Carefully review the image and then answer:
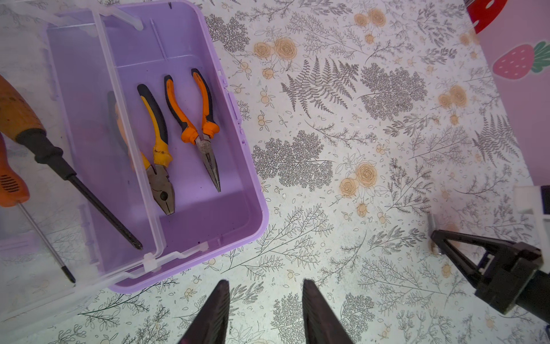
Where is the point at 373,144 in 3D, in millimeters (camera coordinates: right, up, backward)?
(182, 58, -328)

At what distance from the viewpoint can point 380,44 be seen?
0.37 metres

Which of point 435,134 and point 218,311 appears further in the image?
point 435,134

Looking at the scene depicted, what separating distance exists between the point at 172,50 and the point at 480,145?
57.2 centimetres

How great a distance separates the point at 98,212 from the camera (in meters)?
0.17

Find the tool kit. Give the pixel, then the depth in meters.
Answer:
[227, 214], 0.259 meters

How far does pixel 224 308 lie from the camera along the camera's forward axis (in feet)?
0.26

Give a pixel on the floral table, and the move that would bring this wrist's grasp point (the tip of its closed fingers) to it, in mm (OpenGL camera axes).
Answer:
[327,134], offset (99, 122, -220)

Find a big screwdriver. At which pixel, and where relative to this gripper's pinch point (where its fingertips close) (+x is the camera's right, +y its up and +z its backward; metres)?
[53, 158], offset (-0.177, 0.069, -0.065)

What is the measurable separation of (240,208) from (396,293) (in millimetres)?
267

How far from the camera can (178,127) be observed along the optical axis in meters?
0.27

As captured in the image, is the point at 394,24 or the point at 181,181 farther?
the point at 394,24

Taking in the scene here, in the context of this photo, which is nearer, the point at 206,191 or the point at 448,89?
the point at 206,191

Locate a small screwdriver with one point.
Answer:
(12, 184)

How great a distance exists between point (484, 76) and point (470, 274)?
40.7cm

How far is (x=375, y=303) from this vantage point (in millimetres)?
283

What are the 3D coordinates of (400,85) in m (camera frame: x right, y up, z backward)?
(0.253, 0.168, -0.363)

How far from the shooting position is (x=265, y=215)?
7.84 inches

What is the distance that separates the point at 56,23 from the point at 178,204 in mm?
202

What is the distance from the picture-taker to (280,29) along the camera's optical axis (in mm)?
329

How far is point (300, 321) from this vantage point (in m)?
0.26
